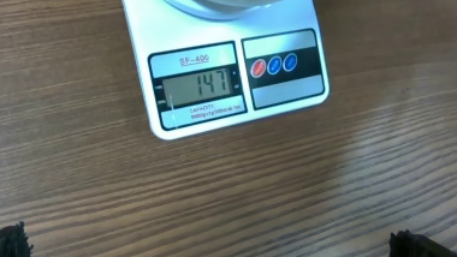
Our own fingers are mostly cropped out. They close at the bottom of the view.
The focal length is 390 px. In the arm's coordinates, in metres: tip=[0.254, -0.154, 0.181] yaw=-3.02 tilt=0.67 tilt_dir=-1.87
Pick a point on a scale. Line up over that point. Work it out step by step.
Scale: pixel (231, 63)
Spot straight below the gripper: (135, 198)
Gap right in the image ≈ 0.065 m
Gap up in the image ≈ 0.100 m
Image right, in the arm's axes = (cos(yaw), sin(yaw)) = (cos(-3.02), sin(-3.02)) = (-0.993, -0.121)
Image up, in the arm's axes = (-sin(yaw), cos(yaw)) = (0.121, -0.993)
Move = gap right × image right + gap up × image up = 0.065 × (-0.993, -0.121) + 0.100 × (0.121, -0.993) = (-0.052, -0.107) m
Goal = tip + move = (0.254, -0.154) + (-0.052, -0.107) = (0.202, -0.261) m
Distance to move = √((-0.052)² + (-0.107)²) = 0.119 m
Lined up to begin with (within 0.02 m)? 0.119 ≥ 0.02, so no
